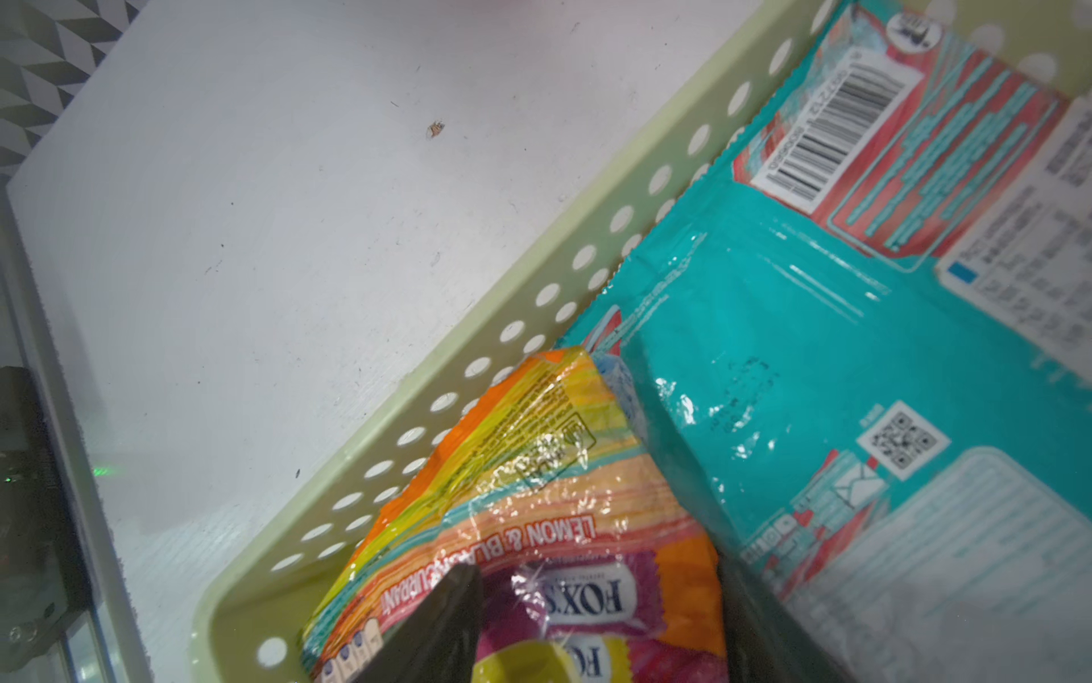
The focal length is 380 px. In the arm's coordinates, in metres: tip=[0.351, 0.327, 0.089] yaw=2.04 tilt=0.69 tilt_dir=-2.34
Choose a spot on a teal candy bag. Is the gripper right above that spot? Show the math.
Teal candy bag: at (828, 354)
Going straight down, the gripper lands at: (592, 576)
Gap right in the picture ≈ 0.059 m
Gap up in the picture ≈ 0.052 m
Picture right, in the arm's axes = (cos(yaw), sin(yaw)) = (cos(2.04), sin(2.04)) = (-0.452, 0.892)
Picture up, in the arm's axes = (-sin(yaw), cos(yaw)) = (-0.892, -0.452)
Move = gap right · picture right + gap up · picture up = 0.059 · (-0.452, 0.892) + 0.052 · (-0.892, -0.452) = (-0.073, 0.029) m
Target = tip + move = (0.351, 0.327) + (-0.073, 0.029) = (0.278, 0.356) m
Length of the move = √((-0.073)² + 0.029²) = 0.079 m
Lined up (within 0.02 m)? 0.079 ≥ 0.02, so no
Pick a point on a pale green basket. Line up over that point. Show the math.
Pale green basket: at (472, 366)
Going straight down, the gripper lands at: (592, 576)
Gap right in the picture ≈ -0.039 m
Gap up in the picture ≈ 0.051 m
Picture right, in the arm's axes = (cos(yaw), sin(yaw)) = (cos(2.04), sin(2.04)) = (-0.452, 0.892)
Picture up, in the arm's axes = (-sin(yaw), cos(yaw)) = (-0.892, -0.452)
Move = gap right · picture right + gap up · picture up = -0.039 · (-0.452, 0.892) + 0.051 · (-0.892, -0.452) = (-0.028, -0.058) m
Target = tip + move = (0.351, 0.327) + (-0.028, -0.058) = (0.323, 0.269) m
Length of the move = √((-0.028)² + (-0.058)²) = 0.064 m
Lined up before moving (within 0.02 m)? 0.064 ≥ 0.02, so no
